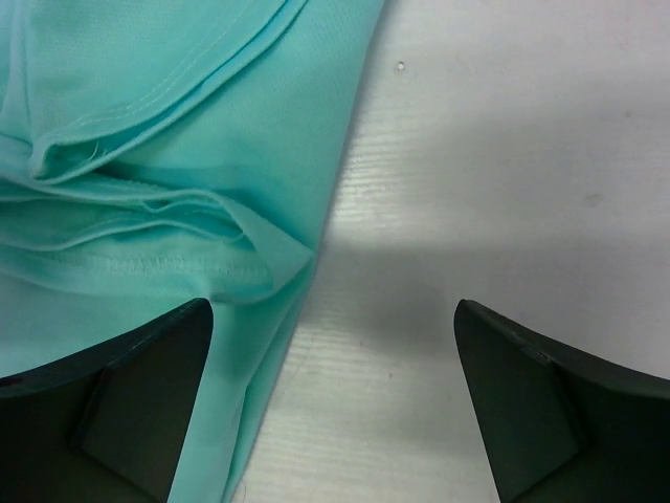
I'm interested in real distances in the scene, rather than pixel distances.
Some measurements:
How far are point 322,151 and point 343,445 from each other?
Close to 0.126 meters.
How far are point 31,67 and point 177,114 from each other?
Close to 0.073 meters.
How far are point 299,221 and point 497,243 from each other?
Close to 0.075 meters.
